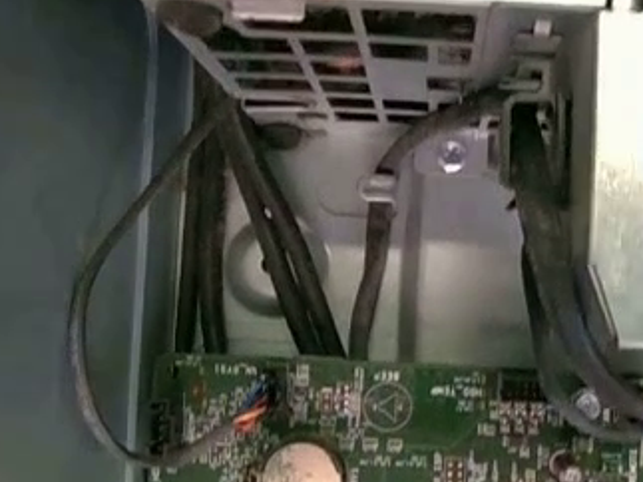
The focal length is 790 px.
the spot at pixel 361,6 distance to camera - 13.3 cm
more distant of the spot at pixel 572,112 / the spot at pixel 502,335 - the spot at pixel 502,335
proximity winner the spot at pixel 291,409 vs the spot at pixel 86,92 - the spot at pixel 86,92
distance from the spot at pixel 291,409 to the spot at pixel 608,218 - 11.0 cm
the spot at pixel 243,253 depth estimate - 22.4 cm
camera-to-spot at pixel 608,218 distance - 11.7 cm
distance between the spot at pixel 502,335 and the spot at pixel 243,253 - 7.5 cm
